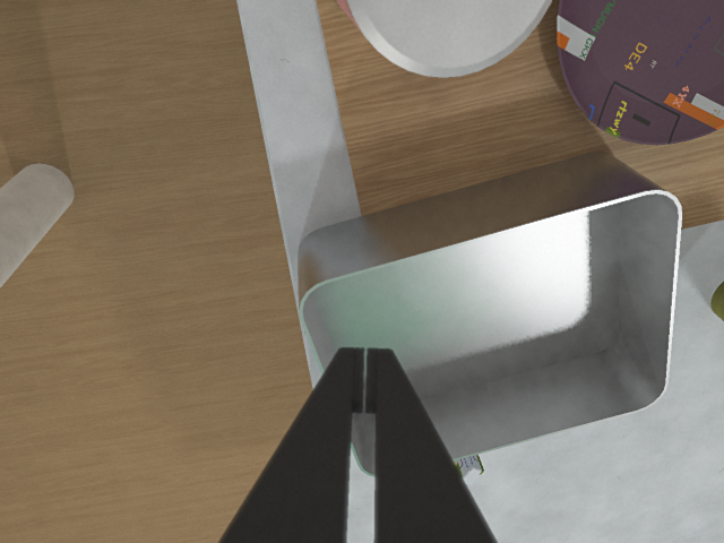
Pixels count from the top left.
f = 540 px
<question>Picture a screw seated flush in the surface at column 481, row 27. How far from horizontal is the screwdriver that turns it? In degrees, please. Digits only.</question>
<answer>90</answer>
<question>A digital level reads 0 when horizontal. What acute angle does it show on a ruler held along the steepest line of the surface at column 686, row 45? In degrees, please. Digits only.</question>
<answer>0</answer>
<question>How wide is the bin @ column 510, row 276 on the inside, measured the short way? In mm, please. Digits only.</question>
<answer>164</answer>
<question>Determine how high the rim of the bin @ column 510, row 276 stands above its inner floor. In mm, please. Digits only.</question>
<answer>59</answer>
